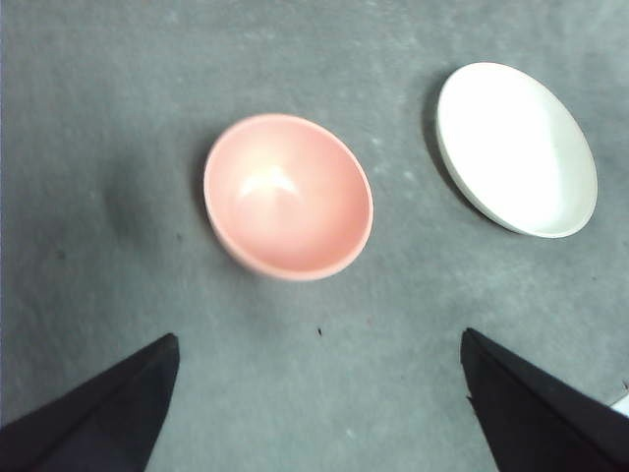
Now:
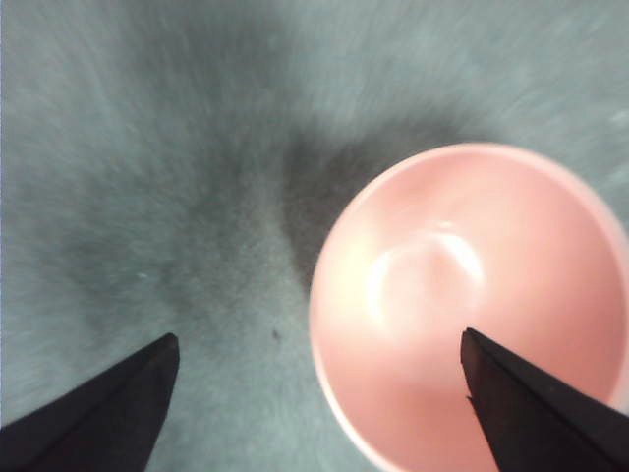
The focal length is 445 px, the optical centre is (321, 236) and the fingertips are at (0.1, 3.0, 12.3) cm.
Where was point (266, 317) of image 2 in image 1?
[173, 226]
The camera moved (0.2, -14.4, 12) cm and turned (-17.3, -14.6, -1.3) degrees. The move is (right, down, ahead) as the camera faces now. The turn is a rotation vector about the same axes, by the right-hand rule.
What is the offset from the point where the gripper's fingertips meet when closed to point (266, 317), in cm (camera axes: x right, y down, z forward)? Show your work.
In image 1: (173, 226)
Lens distortion: small
With the camera's turn undone = (173, 226) rotated by (17.3, 14.6, 1.3) degrees = (290, 88)
Disparity in y = 88 − 317 = -229 px
Pixels from centre = 88 − 236 = -148 px
Depth = (focal length × move down − pixels from centre × move ahead) / disparity = (445 × (-14.4) − (-148) × 12) / (-229) = (-6408 − (-1776)) / (-229) = -4632 / (-229) = 20.2 cm
Right of the camera = (x − centre x) × depth / focal length = (266 − 321) × 20.2 / 445 = -2.5 cm
Down from the camera = (y − centre y) × depth / focal length = (317 − 236) × 20.2 / 445 = 3.7 cm
Offset = (right, down, depth) − fingertips = (-2.5, 3.7, 20.2) − (0.1, 3.0, 12.3) = (-2.6, 0.7, 7.9) cm
Would closing now pinch that exact spot? no
